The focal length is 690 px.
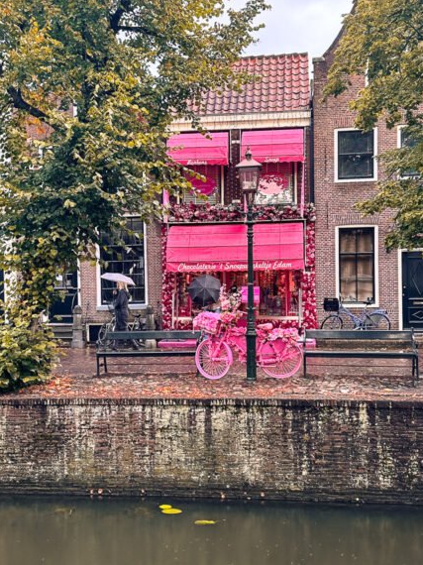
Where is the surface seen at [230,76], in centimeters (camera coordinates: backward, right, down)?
(-1392, 38, -416)

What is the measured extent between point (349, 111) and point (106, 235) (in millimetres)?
9390

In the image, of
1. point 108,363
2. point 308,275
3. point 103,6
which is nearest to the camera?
point 103,6

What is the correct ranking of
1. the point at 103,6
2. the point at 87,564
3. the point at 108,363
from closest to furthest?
1. the point at 87,564
2. the point at 103,6
3. the point at 108,363

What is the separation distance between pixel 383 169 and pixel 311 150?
6.91ft

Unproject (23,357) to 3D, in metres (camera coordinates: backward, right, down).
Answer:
(-10.83, -2.97, 1.18)

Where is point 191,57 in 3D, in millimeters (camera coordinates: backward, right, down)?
(-13474, -389, -4394)

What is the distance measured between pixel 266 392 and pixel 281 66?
44.1 feet

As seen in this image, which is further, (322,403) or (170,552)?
(322,403)

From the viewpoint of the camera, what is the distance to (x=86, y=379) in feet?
40.1

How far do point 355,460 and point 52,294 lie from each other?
20.4ft

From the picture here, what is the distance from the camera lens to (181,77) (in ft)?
42.6

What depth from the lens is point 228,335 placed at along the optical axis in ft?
39.2

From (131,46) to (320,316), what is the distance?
32.2 feet

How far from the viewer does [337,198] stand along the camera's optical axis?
64.6 ft

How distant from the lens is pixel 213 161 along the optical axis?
19200 millimetres

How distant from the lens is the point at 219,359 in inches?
472

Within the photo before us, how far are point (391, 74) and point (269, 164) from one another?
8.60m

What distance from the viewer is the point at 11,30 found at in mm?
11692

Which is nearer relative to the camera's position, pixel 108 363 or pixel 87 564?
pixel 87 564

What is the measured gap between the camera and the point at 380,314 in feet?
62.4

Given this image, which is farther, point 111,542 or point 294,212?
point 294,212

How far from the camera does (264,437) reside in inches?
383
